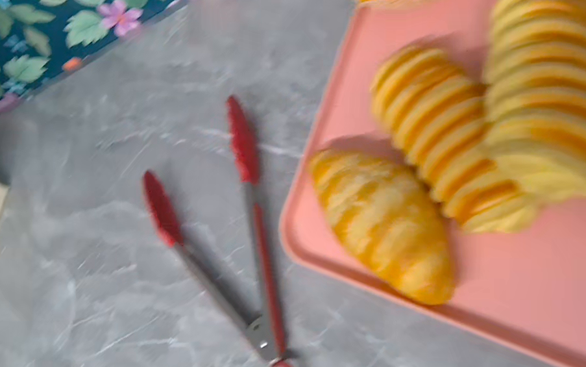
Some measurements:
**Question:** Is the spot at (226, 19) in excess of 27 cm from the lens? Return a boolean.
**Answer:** True

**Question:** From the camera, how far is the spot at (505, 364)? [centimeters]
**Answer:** 27.7 cm

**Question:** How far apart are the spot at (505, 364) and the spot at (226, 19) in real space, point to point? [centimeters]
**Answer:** 41.6 cm

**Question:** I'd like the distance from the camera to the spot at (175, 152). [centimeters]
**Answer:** 47.3 cm

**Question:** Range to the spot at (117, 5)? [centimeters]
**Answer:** 58.7 cm

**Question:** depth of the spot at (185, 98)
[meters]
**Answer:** 0.494 m

